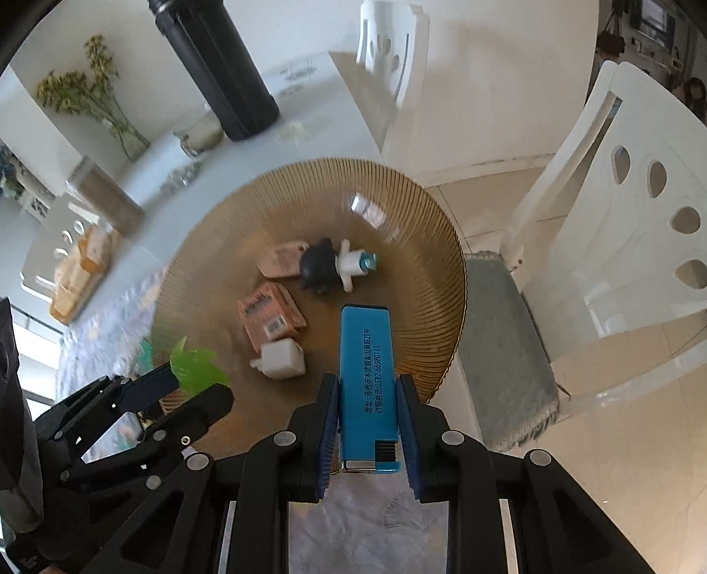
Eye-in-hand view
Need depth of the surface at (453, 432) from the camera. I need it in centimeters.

Roughly 7 cm

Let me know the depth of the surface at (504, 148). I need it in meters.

Roughly 1.09 m

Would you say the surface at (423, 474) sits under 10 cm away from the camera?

Yes

